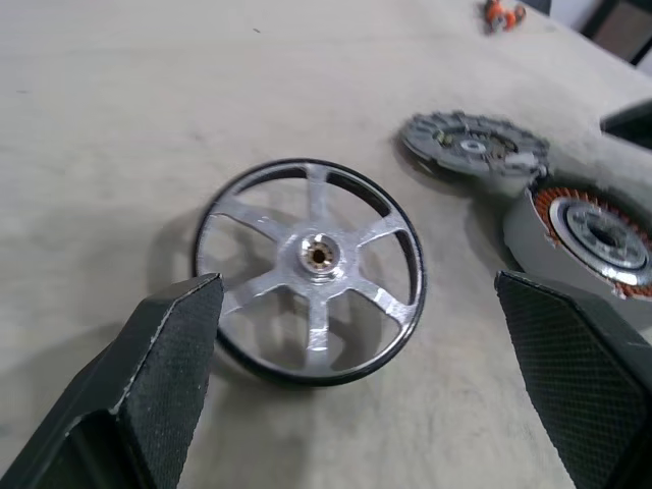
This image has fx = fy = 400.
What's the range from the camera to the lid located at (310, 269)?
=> 14.7 cm
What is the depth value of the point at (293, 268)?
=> 14.9 cm
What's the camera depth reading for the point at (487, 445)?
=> 14.9 cm
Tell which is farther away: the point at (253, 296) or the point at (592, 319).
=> The point at (253, 296)
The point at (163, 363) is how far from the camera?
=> 6.8 cm
